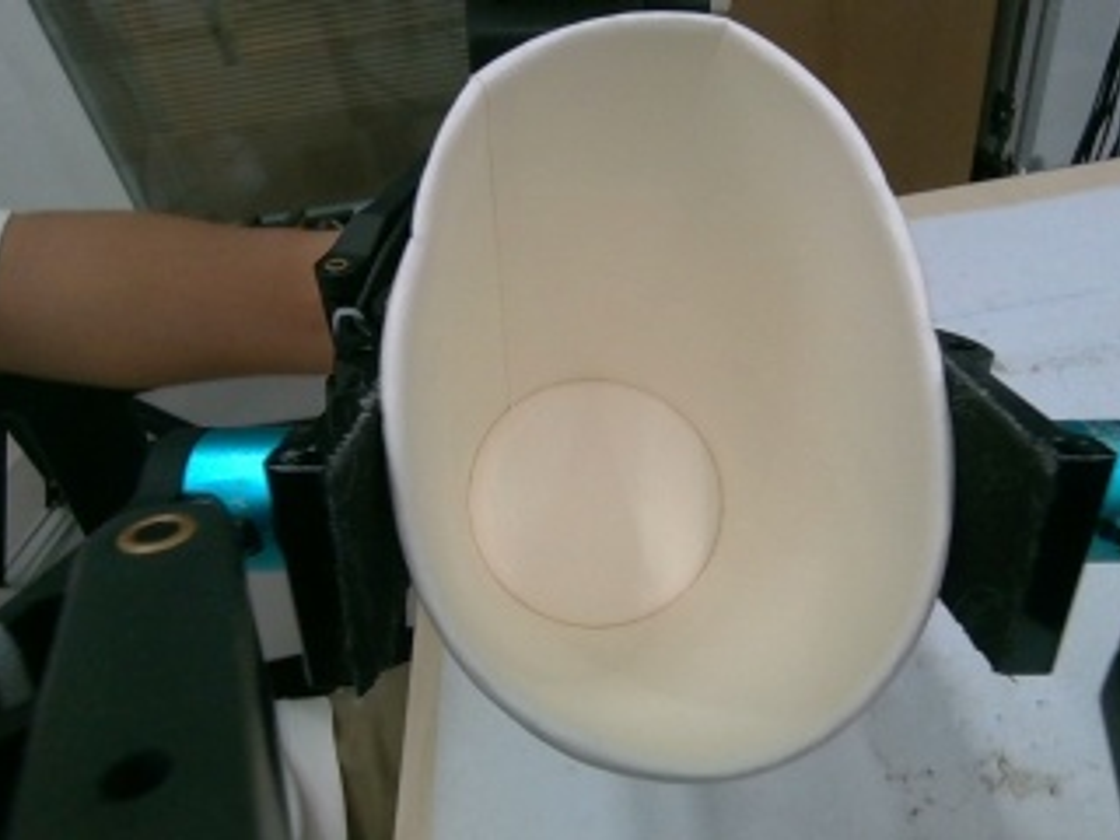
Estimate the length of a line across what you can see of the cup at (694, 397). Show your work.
True span ≈ 6.3 cm
Opposite edges: (386, 397), (943, 397)
Span in the image = 943 − 386 = 557 px
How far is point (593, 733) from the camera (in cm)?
8.4
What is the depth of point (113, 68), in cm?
164.7
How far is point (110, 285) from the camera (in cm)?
33.9
